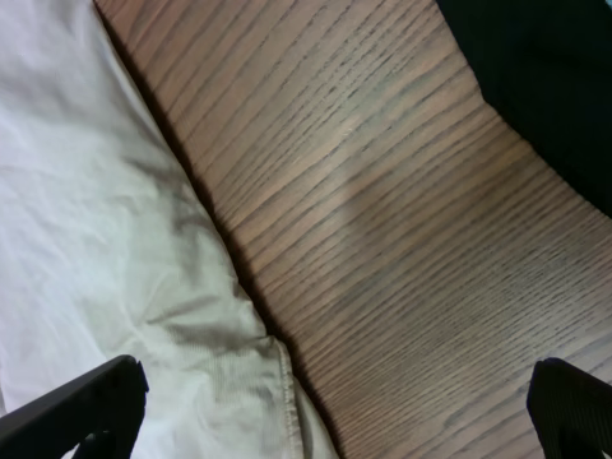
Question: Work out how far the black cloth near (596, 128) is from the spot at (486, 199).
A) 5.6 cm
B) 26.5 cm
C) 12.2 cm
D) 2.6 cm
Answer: A

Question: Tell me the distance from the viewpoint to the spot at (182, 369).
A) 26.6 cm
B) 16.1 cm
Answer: A

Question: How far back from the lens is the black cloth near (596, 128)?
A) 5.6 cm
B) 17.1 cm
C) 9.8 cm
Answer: B

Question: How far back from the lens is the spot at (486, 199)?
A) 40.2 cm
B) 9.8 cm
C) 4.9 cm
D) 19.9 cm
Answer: D

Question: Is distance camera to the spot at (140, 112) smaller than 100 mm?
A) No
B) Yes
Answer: A

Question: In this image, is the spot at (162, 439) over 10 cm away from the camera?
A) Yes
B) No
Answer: A

